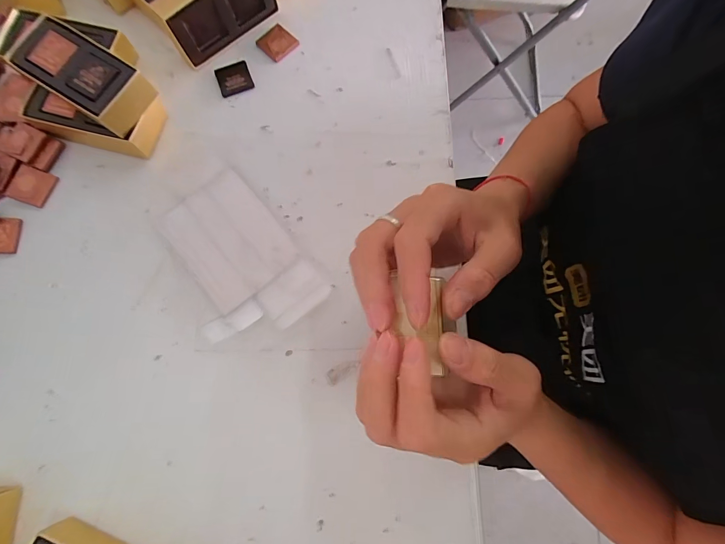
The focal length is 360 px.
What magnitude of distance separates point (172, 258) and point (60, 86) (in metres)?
0.171

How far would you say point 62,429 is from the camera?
300 millimetres

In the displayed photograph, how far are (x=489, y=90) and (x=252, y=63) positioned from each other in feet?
3.517

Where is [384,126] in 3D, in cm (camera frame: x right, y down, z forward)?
(2.2, -14.4, 35.8)

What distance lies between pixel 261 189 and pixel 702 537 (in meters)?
0.413

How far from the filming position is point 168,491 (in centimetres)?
28.8

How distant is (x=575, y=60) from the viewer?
4.270ft

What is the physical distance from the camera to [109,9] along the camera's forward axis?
0.397 metres

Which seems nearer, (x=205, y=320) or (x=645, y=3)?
(x=205, y=320)

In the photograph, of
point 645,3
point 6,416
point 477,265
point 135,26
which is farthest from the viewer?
point 645,3

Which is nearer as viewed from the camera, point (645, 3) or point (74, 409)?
point (74, 409)

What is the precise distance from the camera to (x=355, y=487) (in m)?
0.285

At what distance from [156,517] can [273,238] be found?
241mm

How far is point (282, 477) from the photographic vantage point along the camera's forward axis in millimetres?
289

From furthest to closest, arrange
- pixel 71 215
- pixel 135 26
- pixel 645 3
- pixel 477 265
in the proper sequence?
1. pixel 645 3
2. pixel 135 26
3. pixel 71 215
4. pixel 477 265

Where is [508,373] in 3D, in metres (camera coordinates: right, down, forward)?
(0.072, 0.050, 0.178)

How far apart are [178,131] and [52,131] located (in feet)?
0.394

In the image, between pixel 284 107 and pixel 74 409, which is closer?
pixel 74 409

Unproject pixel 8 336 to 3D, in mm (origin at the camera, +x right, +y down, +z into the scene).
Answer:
(-311, 57, 318)

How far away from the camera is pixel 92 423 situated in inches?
11.87

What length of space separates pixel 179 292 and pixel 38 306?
0.128 m

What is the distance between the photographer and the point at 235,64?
37.8cm

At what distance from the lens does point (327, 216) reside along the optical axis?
13.34 inches
